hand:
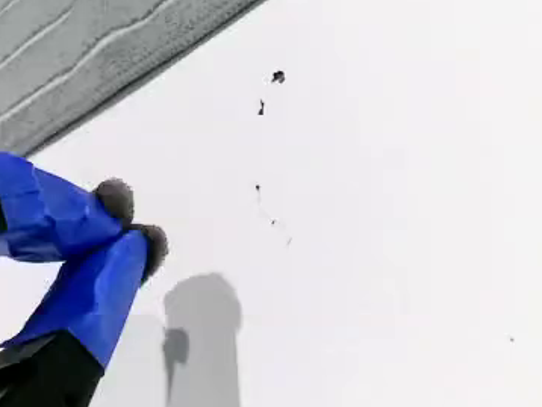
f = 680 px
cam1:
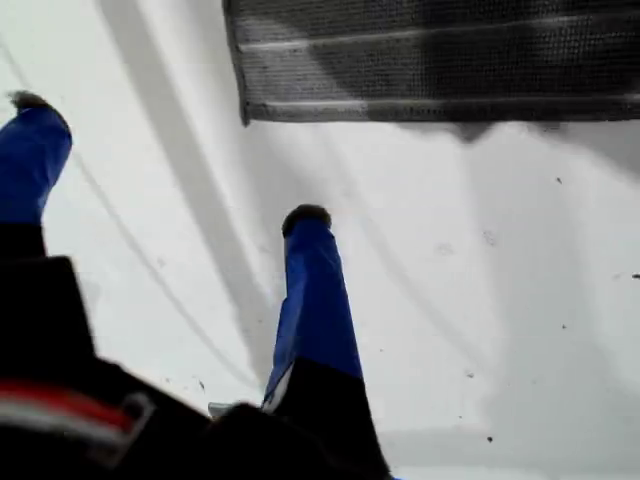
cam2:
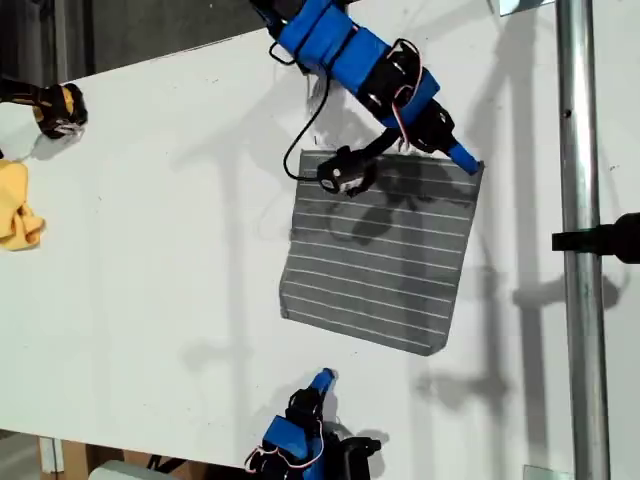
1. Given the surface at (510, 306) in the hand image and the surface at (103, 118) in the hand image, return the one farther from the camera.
the surface at (103, 118) in the hand image
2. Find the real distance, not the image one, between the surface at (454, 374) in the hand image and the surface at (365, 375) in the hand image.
0.016 meters
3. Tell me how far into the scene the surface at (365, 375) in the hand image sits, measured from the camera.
0.131 meters
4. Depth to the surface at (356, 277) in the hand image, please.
0.137 meters
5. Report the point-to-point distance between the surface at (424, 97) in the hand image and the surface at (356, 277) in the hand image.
0.039 meters
